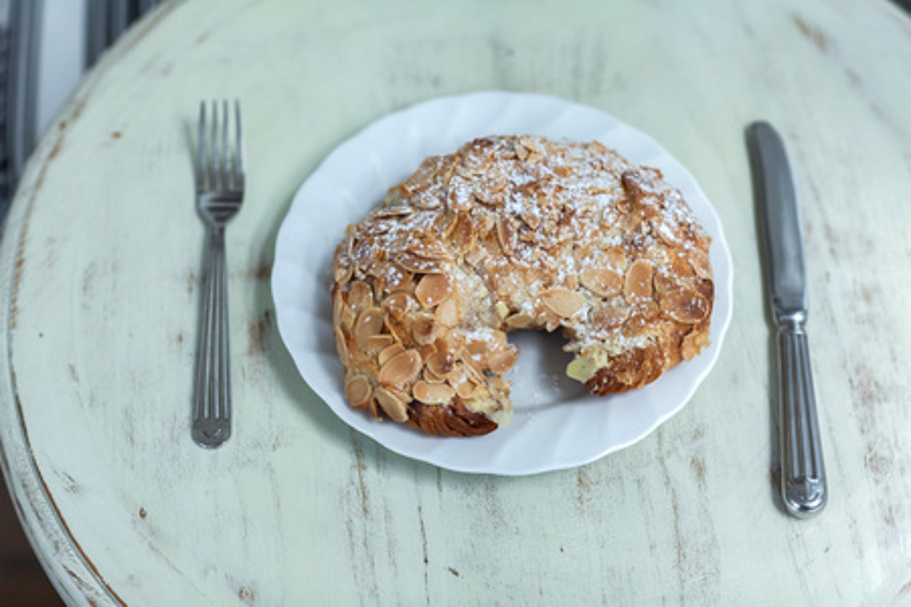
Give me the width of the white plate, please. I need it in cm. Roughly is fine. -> 20 centimetres
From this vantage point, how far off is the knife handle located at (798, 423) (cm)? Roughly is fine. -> 60 centimetres
